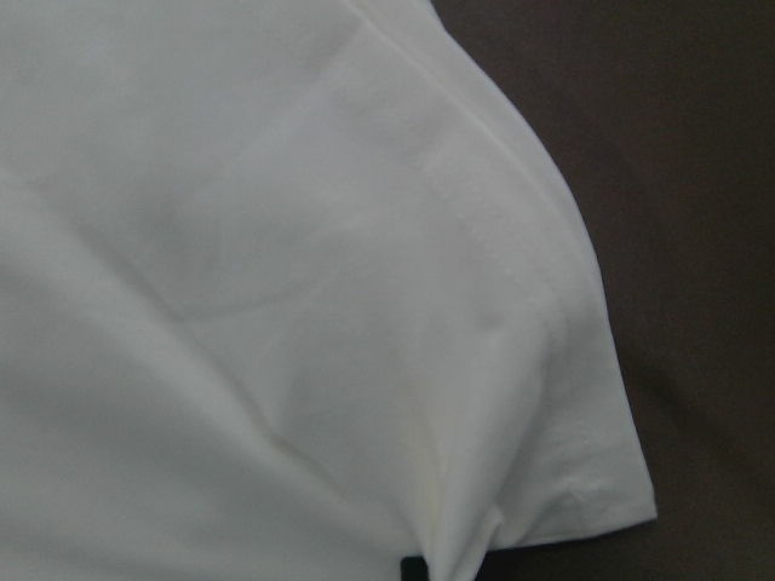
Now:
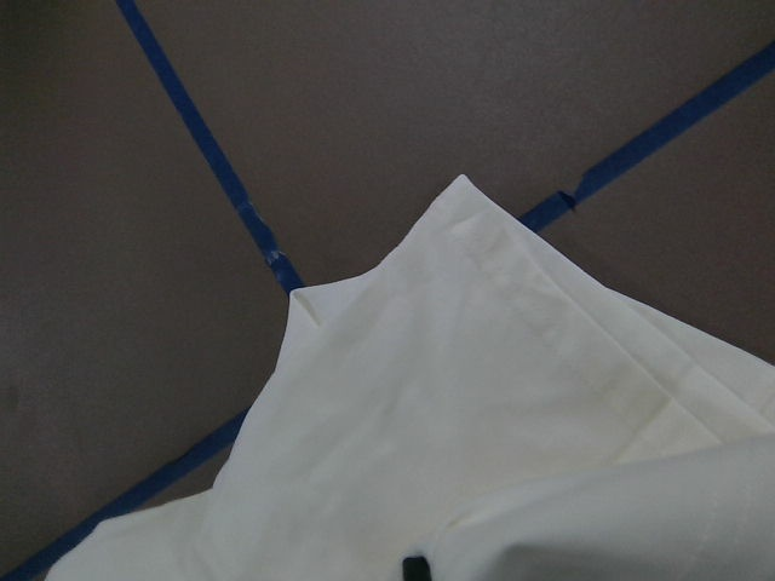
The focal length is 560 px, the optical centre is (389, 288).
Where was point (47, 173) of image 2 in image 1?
out of view
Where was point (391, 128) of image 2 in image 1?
out of view
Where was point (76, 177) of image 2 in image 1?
out of view
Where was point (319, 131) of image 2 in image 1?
out of view
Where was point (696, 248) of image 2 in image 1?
out of view
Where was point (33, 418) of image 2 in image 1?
out of view
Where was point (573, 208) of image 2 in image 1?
out of view
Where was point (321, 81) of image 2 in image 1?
out of view
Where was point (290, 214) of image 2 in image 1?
out of view
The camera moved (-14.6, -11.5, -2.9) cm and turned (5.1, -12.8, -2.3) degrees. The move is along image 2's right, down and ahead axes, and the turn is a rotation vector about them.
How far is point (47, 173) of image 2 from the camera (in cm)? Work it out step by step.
In image 1: out of view, so can't triangulate
Depth by eye ≈ 33.0 cm
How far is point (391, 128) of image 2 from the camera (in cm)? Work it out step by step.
In image 1: out of view, so can't triangulate
Depth by eye ≈ 26.9 cm
